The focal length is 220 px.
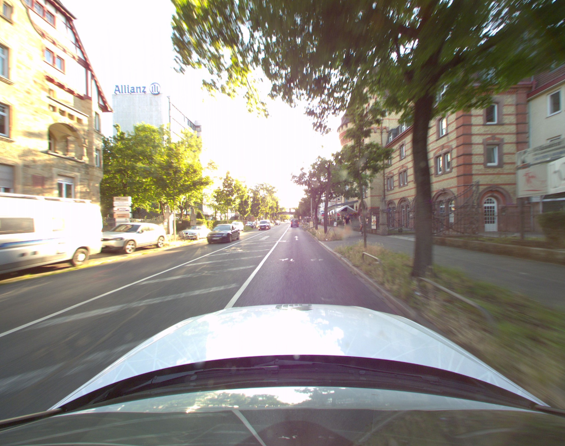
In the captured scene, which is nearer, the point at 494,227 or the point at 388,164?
the point at 388,164

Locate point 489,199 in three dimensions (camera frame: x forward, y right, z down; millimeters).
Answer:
(18213, 17545, -1941)

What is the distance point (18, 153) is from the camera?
14.4 m

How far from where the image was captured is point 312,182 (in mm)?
25848

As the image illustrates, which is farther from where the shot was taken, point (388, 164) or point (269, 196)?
point (269, 196)

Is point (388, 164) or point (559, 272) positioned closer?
point (559, 272)

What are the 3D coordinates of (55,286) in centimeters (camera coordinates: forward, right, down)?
(567, -552, 153)

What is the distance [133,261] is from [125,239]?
10.7 ft

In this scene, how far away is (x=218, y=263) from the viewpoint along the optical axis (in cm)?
797

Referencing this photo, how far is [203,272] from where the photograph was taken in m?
6.63

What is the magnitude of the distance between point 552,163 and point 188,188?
18.8 metres

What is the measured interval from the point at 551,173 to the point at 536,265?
3536 millimetres

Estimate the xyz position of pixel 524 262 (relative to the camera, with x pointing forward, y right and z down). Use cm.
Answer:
(582, 658, 107)

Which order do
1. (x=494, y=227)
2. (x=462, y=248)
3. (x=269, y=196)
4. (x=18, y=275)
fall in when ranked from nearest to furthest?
1. (x=18, y=275)
2. (x=462, y=248)
3. (x=494, y=227)
4. (x=269, y=196)

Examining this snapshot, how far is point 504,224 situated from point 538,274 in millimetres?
16054

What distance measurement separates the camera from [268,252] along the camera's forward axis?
10.9m

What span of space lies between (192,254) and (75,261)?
4.07 m

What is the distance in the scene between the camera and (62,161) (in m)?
17.1

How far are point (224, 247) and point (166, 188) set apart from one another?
7.26 m

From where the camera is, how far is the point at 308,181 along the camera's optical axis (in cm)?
2601

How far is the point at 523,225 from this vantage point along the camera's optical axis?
789 cm

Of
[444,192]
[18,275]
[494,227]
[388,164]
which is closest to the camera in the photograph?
[18,275]

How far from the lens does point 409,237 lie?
47.8ft
